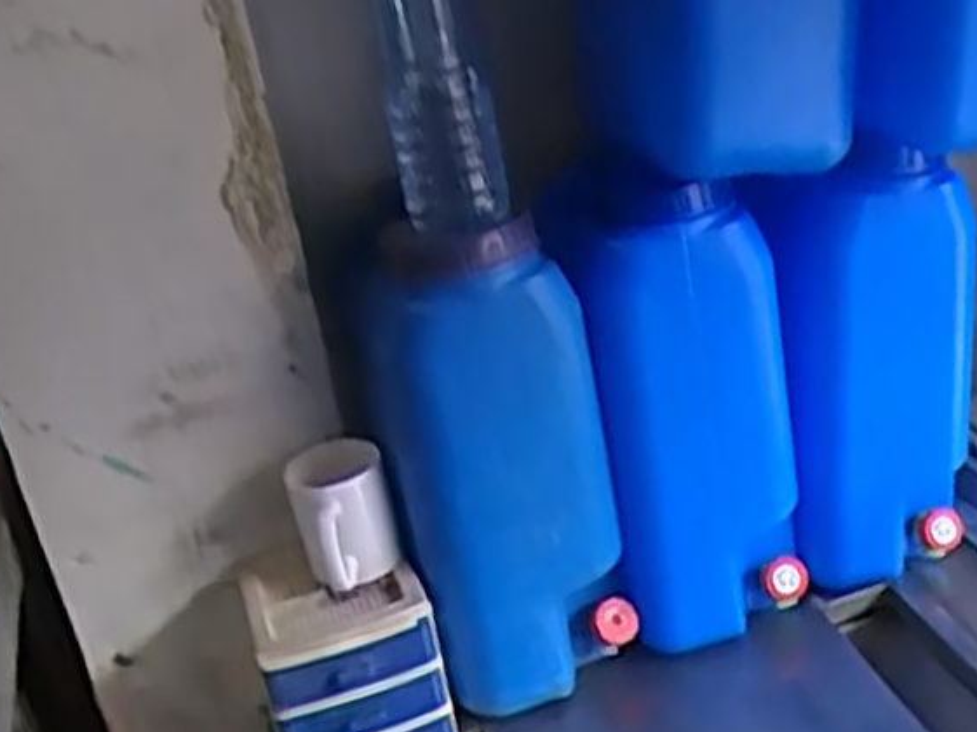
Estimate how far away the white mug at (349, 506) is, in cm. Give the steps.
Endpoints: (324, 441), (365, 585)
Real span ≈ 12.1 cm
Span in pixels = √((365 − 324)² + (585 − 441)²) = 150 px
Focal length ≈ 1310 px
Distance = focal length × real span / span in pixels = 1310 × 12.1 / 150 = 105.7 cm
